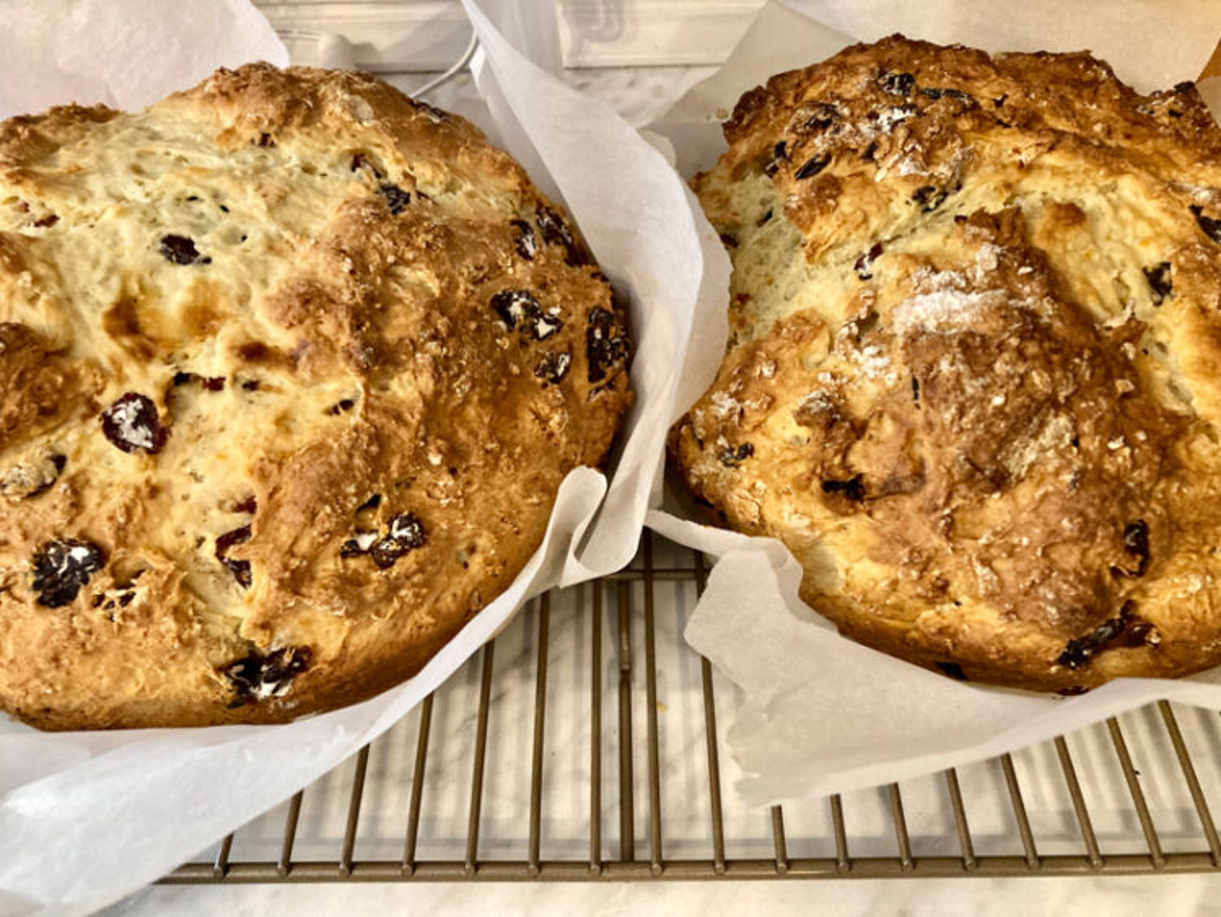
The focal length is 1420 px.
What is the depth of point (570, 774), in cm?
39.7
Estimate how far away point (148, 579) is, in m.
0.341
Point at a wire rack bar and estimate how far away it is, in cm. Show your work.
Location: (652, 710)
Endpoints: (648, 535), (655, 873)
Size in the image = √((655 - 648)² + (873 - 535)²) = 338 px
Actual size ≈ 9.0 cm
Depth = focal length · actual size / size in the image = 1420 · 9.0 / 338 = 37.8 cm
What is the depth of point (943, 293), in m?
0.368
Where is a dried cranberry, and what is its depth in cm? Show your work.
Location: (1109, 637)
Endpoints: (1057, 660), (1146, 621)
Size in the image = √((1146 - 1057)² + (660 - 621)²) = 97 px
Actual size ≈ 2.5 cm
Depth = focal length · actual size / size in the image = 1420 · 2.5 / 97 = 36.6 cm
